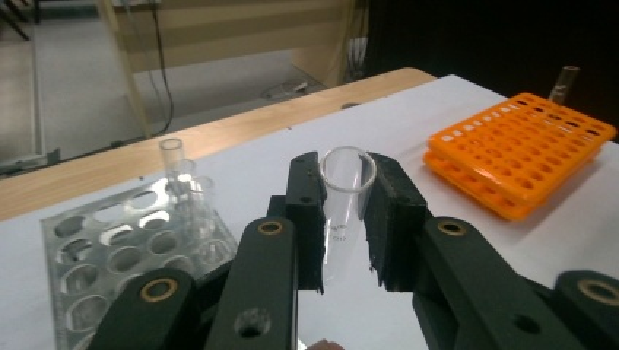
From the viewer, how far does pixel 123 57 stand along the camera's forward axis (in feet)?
4.30

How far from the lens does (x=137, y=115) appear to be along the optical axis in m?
1.53

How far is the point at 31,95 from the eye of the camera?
1.82 m

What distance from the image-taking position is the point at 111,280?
18.0cm

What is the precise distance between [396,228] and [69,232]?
8.55 inches

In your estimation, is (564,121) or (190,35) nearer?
(564,121)

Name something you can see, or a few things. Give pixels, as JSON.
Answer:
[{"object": "upright glass tube", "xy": [343, 191]}]

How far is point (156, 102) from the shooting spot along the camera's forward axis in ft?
5.85

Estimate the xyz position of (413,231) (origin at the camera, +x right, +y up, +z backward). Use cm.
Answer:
(2.7, -1.4, -8.0)

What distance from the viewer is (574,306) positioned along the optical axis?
5.6cm

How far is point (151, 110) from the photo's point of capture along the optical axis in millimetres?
1721

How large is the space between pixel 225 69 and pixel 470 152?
7.056 feet

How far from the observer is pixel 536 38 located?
982 mm

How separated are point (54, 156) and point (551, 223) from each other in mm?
1764

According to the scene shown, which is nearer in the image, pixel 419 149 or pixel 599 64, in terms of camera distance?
pixel 419 149

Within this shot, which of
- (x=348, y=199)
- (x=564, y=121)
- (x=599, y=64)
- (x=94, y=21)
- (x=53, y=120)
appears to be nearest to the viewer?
(x=348, y=199)

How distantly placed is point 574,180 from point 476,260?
45.2 cm

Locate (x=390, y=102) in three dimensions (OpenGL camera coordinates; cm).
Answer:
(13.5, 12.1, -52.8)
